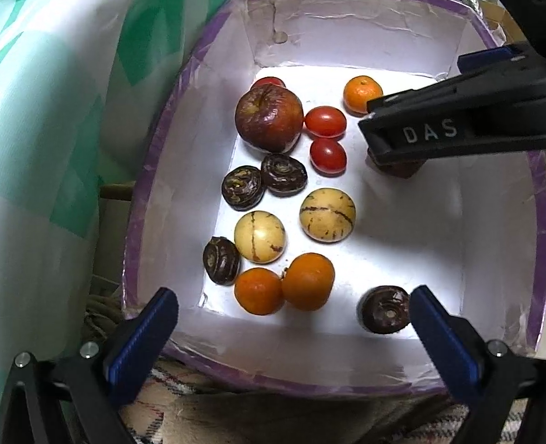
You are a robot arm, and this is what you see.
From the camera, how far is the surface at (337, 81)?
29.3 centimetres
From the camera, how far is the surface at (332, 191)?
22.1 centimetres
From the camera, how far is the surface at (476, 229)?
20.2 centimetres
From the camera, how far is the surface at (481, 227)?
19.3 centimetres
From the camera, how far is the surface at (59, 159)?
7.7 centimetres
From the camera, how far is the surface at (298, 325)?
23.1 centimetres
